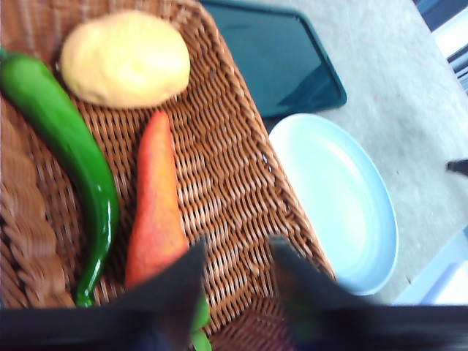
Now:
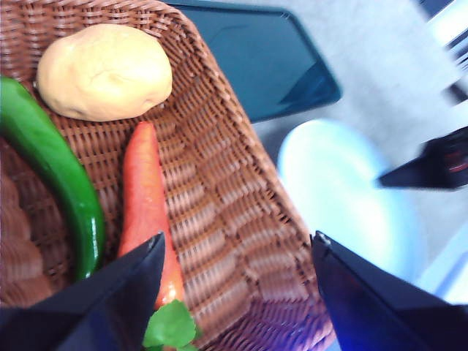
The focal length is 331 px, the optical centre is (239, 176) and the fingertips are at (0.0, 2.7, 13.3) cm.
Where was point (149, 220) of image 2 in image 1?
[163, 208]
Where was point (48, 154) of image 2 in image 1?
[69, 136]
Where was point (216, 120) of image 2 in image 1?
[228, 115]
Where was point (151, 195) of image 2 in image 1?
[165, 184]
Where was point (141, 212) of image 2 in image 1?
[155, 200]
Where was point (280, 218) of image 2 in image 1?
[286, 215]
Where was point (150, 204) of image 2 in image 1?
[164, 192]
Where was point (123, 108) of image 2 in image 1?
[142, 97]
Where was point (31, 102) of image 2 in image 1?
[55, 84]
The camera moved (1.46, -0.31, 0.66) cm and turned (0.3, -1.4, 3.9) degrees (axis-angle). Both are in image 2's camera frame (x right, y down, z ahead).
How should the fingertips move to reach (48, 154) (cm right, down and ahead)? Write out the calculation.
In image 1: (69, 136)
Lens distortion: small
Without the rotation = (69, 136) rotated by (-0.3, 1.4, -3.9) degrees = (77, 149)
Shift in x = 77 − 48 = 29 px
Pixels from centre = 77 − 239 = -162 px
Depth = (focal length × move right − pixels from centre × move ahead) / shift = (331 × 1.46 − (-162) × 0.66) / 29 = (483.26 − (-106.92)) / 29 = 590.18 / 29 = 20.4 cm
Right of the camera = (x − centre x) × depth / focal length = (48 − 239) × 20.4 / 331 = -11.8 cm
Down from the camera = (y − centre y) × depth / focal length = (154 − 176) × 20.4 / 331 = -1.4 cm
From the fingertips = (right, down, depth) − fingertips = (-11.8, -1.4, 20.4) − (0.0, 2.7, 13.3) = (-11.8, -4.1, 7.1) cm
Between the fingers? no
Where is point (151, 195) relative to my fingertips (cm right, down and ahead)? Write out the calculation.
In image 1: (165, 184)
Lens distortion: small
Without the rotation = (165, 184) rotated by (-0.3, 1.4, -3.9) degrees = (174, 190)
Shift in x = 174 − 151 = 23 px
Pixels from centre = 174 − 239 = -65 px
Depth = (focal length × move right − pixels from centre × move ahead) / shift = (331 × 1.46 − (-65) × 0.66) / 23 = (483.26 − (-42.9)) / 23 = 526.16 / 23 = 22.9 cm
Right of the camera = (x − centre x) × depth / focal length = (151 − 239) × 22.9 / 331 = -6.1 cm
Down from the camera = (y − centre y) × depth / focal length = (195 − 176) × 22.9 / 331 = 1.3 cm
From the fingertips = (right, down, depth) − fingertips = (-6.1, 1.3, 22.9) − (0.0, 2.7, 13.3) = (-6.1, -1.4, 9.6) cm
Between the fingers? no
